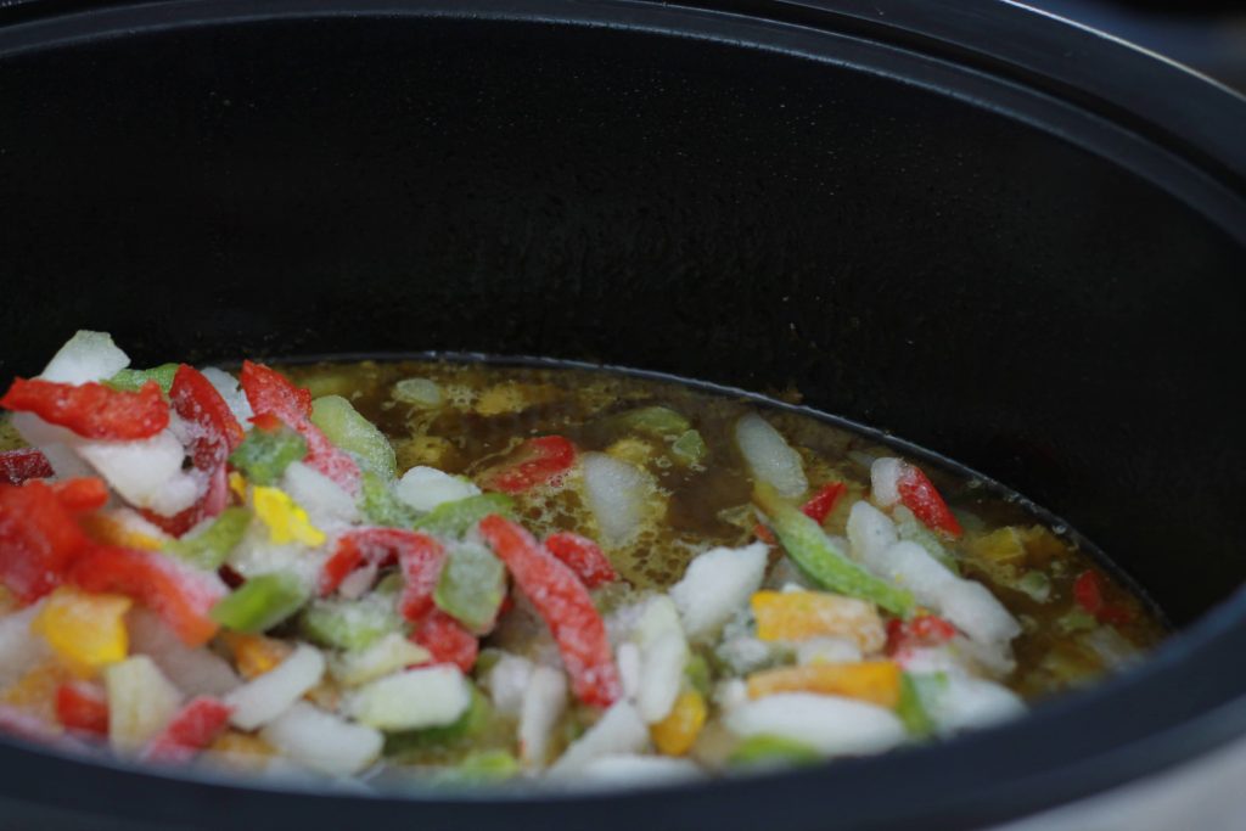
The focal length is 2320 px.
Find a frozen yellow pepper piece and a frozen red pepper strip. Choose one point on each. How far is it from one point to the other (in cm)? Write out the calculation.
Frozen yellow pepper piece: pixel (832, 680), depth ≈ 44.4 cm
Frozen red pepper strip: pixel (560, 610), depth ≈ 46.7 cm
Difference in the image plane ≈ 5.4 cm
Depth difference = 46.7 - 44.4 = 2.3 cm
Total distance = √(difference in the image plane² + depth difference²) = √(5.4² + 2.3²) = 5.9 cm
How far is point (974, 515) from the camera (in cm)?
55.5
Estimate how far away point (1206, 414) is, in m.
0.501
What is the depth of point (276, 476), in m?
0.489
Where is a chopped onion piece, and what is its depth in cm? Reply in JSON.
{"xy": [411, 698], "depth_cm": 45.1}
